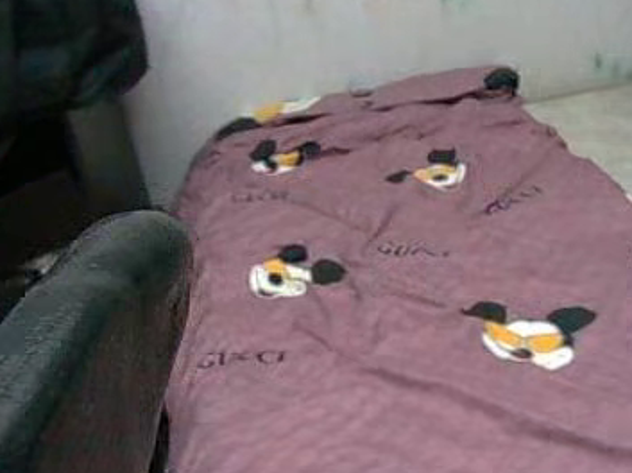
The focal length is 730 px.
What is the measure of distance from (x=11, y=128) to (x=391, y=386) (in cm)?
63.2

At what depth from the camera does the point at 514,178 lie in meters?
1.046

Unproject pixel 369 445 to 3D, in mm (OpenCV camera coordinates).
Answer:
(47, 179, 630)

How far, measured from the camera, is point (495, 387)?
0.661 metres

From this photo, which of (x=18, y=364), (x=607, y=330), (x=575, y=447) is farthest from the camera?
(x=607, y=330)

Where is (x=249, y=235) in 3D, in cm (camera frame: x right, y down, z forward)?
(-9.2, -0.2, 103.8)

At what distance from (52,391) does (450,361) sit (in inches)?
26.44

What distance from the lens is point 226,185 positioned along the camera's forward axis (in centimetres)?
121.1

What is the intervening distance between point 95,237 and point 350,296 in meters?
0.768

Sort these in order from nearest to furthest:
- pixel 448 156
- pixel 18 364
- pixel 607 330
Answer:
pixel 18 364 < pixel 607 330 < pixel 448 156

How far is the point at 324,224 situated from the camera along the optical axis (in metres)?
1.026

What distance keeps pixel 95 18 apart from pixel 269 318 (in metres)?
0.475

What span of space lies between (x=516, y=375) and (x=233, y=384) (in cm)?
28.4

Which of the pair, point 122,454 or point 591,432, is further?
point 591,432

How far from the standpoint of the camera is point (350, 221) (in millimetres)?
1019

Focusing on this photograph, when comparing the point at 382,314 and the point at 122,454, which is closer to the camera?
the point at 122,454

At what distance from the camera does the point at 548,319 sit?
74.2 centimetres

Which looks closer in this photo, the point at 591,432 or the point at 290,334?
the point at 591,432

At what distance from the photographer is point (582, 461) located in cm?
56.4

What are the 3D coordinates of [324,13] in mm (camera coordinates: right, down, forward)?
(18, -422, 1362)

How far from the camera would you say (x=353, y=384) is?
71.1 centimetres

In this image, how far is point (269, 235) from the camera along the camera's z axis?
3.371ft

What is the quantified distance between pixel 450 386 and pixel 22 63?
68.5 cm
